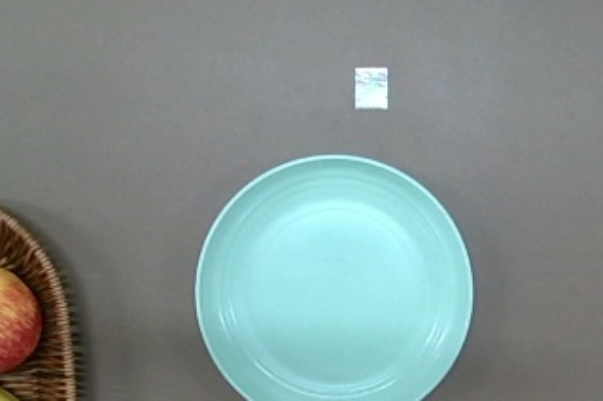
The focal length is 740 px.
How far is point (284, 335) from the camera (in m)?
0.545
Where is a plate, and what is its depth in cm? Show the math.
Position in the image: (335, 292)
Edge pixels: (195, 293), (473, 293)
Apparent size = 473 − 195 = 278 px
Real size ≈ 19.9 cm
Depth = focal length × real size / apparent size = 740 × 19.9 / 278 = 53.0 cm
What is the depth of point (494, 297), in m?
0.549
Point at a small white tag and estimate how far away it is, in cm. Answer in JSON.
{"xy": [371, 87], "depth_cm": 53.6}
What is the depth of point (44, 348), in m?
0.537
